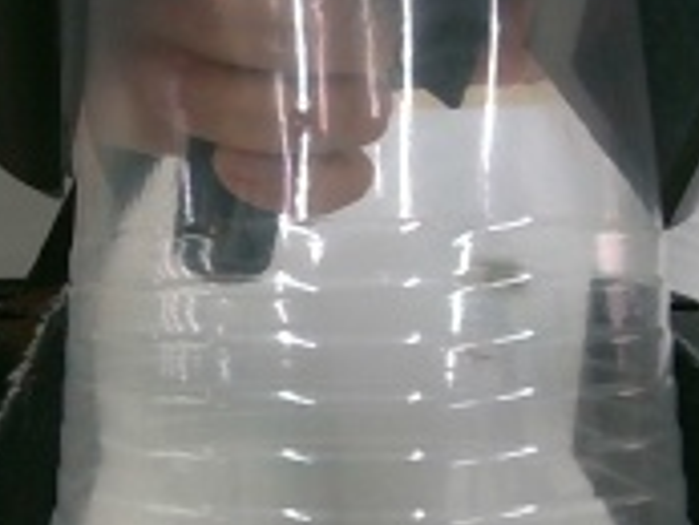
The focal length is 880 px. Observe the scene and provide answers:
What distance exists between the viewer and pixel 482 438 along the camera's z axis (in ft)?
0.271

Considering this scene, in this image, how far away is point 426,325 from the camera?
0.081 metres

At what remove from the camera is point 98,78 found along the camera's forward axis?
10.1 centimetres

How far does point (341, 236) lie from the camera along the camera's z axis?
8.1 centimetres

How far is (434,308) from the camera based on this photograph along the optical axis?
8.2 centimetres

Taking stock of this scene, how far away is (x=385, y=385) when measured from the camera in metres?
0.081

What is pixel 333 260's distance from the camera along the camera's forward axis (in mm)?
81
